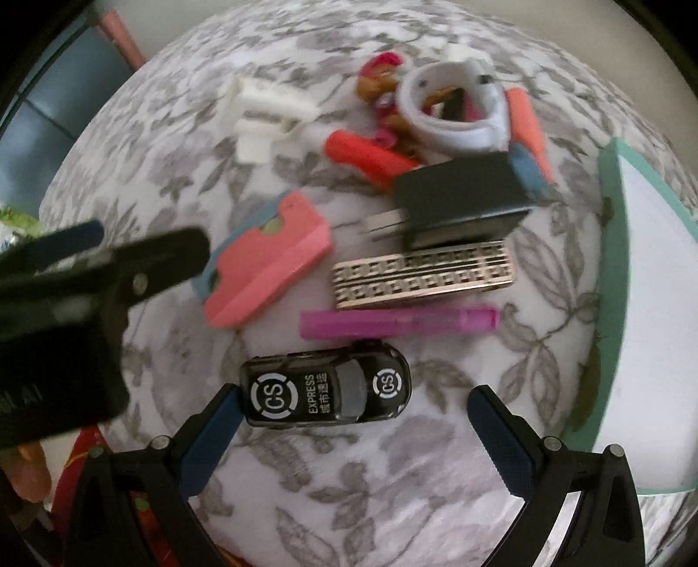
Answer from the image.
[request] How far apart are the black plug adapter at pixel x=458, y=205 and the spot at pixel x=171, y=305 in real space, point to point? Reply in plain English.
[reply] I get 6.1 in.
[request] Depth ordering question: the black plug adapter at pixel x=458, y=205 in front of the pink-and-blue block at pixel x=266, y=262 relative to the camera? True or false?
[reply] true
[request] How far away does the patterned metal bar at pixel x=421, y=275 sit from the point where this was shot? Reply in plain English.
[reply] It's roughly 4.2 in from the lens.
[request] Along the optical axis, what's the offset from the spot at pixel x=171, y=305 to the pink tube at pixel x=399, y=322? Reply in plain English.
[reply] Around -1.1 in, I think.
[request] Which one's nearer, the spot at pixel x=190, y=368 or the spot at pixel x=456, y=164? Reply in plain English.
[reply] The spot at pixel x=456, y=164 is nearer.
